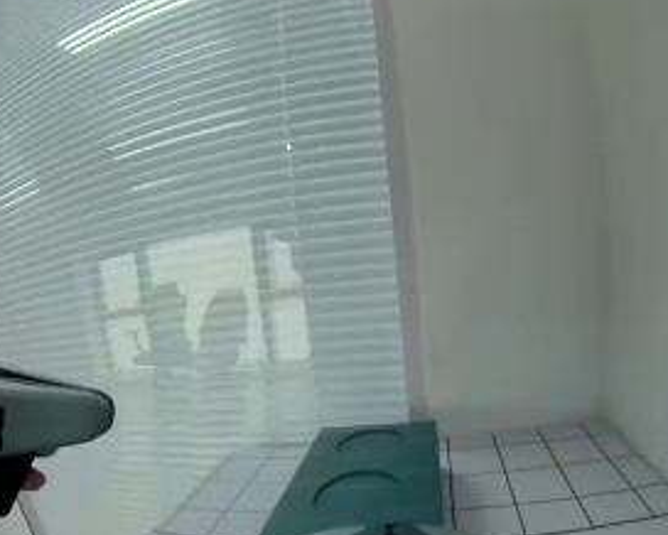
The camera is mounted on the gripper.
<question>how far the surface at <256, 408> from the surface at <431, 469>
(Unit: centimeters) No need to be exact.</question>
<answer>37</answer>
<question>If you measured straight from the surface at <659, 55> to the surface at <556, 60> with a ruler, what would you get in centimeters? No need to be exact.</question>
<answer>19</answer>
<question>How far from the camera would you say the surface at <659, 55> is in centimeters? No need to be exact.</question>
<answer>28</answer>
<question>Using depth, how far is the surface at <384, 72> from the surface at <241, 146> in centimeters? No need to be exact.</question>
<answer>24</answer>
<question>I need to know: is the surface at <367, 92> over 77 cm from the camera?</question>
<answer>No.</answer>
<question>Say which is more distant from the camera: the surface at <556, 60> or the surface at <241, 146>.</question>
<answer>surface at <241, 146></answer>
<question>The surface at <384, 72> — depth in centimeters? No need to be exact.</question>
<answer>52</answer>
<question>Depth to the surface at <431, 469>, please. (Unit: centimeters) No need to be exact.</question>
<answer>30</answer>
